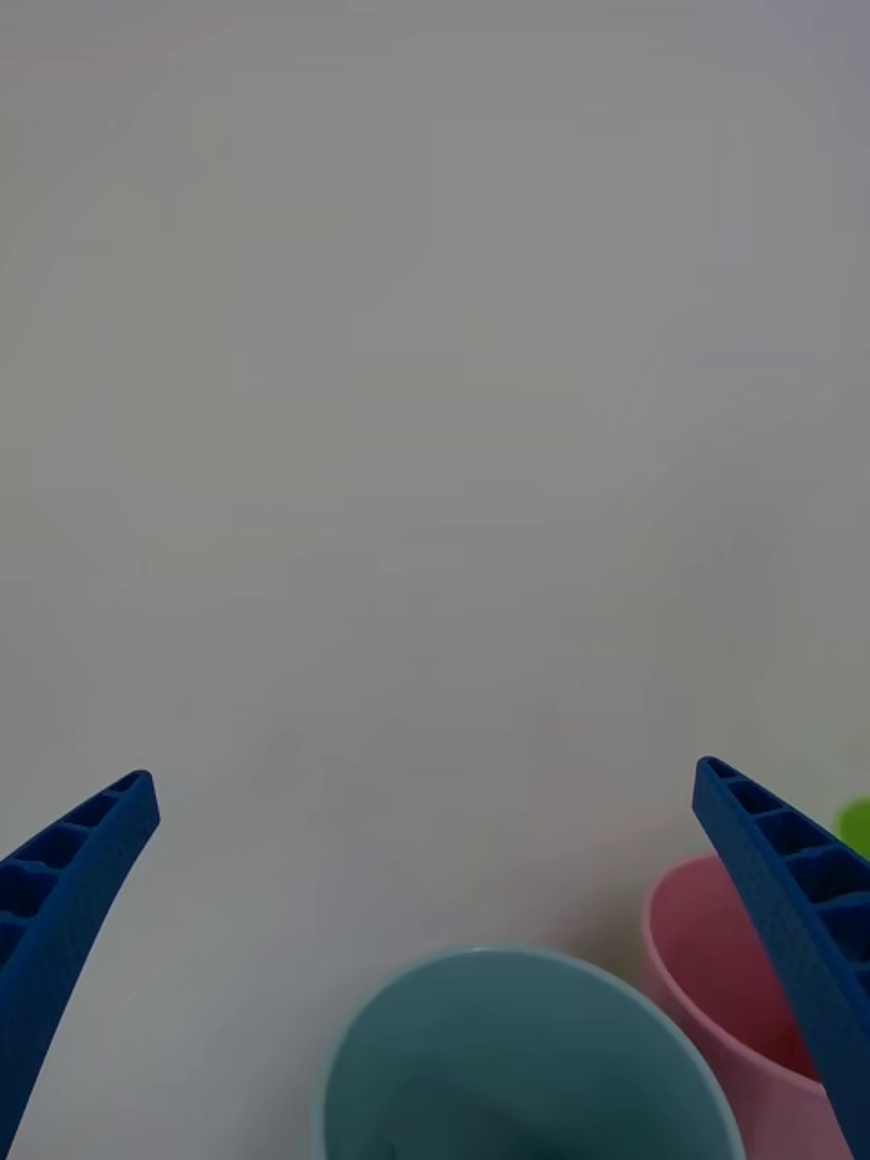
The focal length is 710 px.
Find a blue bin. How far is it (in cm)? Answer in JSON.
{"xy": [466, 1053], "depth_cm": 36.1}
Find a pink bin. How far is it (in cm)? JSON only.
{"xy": [702, 956], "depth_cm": 44.2}
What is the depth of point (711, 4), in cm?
41.9
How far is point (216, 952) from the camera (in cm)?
38.5
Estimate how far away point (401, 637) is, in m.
0.403
